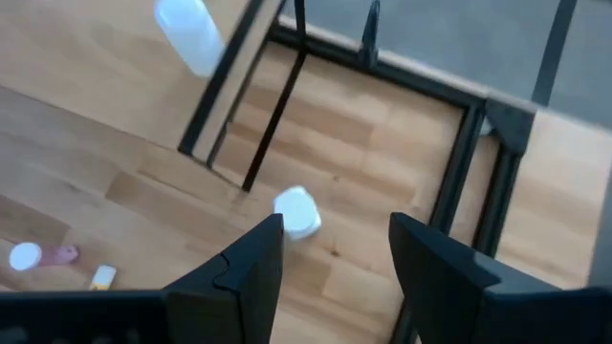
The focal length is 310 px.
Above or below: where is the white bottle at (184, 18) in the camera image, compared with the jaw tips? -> Above.
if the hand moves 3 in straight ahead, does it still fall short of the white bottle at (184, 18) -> Yes.
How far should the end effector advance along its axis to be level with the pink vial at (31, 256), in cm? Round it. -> 16 cm.
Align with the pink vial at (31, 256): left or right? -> Left.
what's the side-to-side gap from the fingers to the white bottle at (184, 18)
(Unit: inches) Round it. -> Left: 4 in.
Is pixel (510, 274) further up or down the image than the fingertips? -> Down.
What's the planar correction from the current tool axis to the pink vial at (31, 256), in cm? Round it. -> Left: 29 cm, down: 13 cm.
